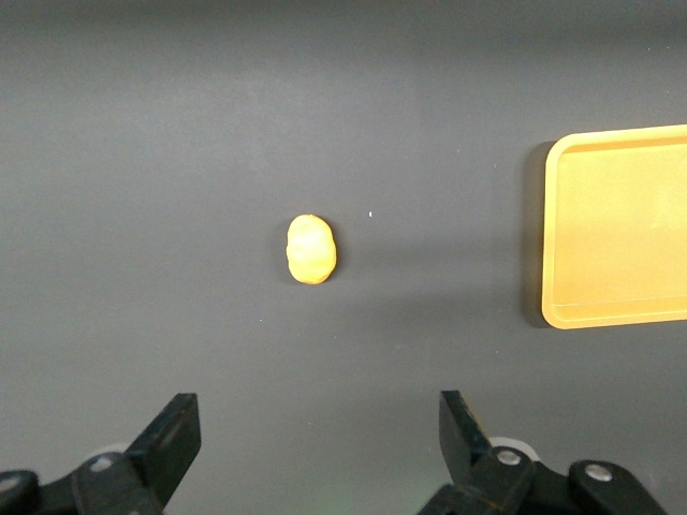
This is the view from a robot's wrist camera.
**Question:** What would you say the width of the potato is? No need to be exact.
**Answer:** 3 inches.

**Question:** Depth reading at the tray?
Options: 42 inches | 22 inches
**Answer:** 22 inches

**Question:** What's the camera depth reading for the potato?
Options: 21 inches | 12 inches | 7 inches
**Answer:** 21 inches

